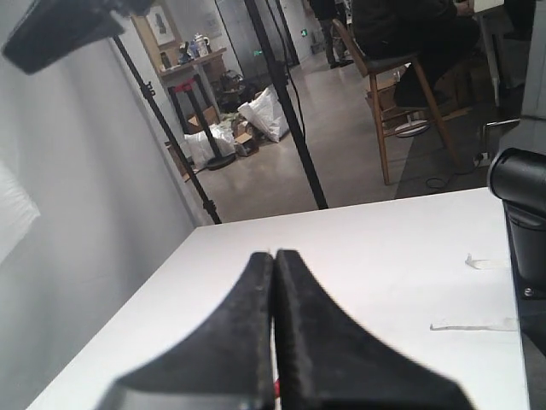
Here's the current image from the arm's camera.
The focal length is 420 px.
Find the real distance, not the image one, between the spot at pixel (406, 48) and the black stand at (520, 221). Report lengths in centimeters. Roughly is fine. -> About 197 cm.
If you measured straight from the spot at pixel (412, 332) to the spot at pixel (118, 163) with a ruler, what would you get? Report lengths in centimeters. Roughly is fine. -> About 84 cm.
The spot at pixel (103, 100): more than 140 cm from the lens or not? -> Nope.
How far does the camera sit from the black stand at (520, 221)? Report lengths in centimeters. Roughly is fine. -> About 45 cm.
Estimate the distance between the camera and the spot at pixel (99, 290). Report lengths in centimeters. Roughly is fine. -> About 97 cm.
